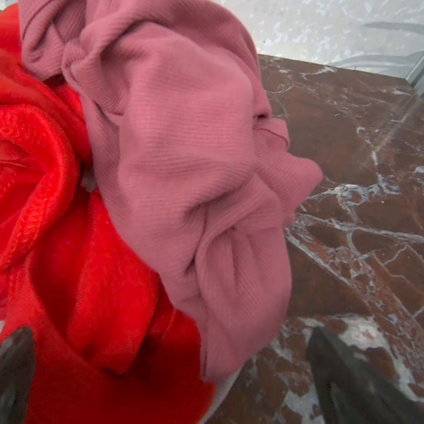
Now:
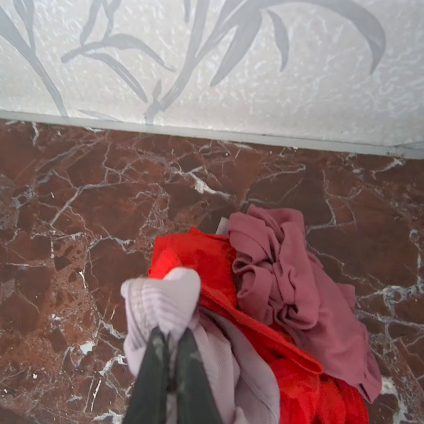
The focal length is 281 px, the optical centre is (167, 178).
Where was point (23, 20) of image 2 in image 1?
out of view
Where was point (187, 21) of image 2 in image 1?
out of view
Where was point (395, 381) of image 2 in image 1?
[380, 323]
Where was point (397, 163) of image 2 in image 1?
[328, 70]
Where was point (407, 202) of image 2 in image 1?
[347, 102]
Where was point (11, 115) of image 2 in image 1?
out of view
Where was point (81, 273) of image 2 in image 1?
out of view
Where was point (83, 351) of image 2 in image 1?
out of view
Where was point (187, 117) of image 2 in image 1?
hidden
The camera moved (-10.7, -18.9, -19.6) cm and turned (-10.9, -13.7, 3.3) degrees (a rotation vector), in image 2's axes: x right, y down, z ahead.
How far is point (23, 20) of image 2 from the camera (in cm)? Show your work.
Same point in image 1: out of view, so can't triangulate
Depth by eye ~ 47.0 cm
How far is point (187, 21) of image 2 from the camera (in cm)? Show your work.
Same point in image 1: out of view, so can't triangulate
Depth by eye ~ 41.3 cm
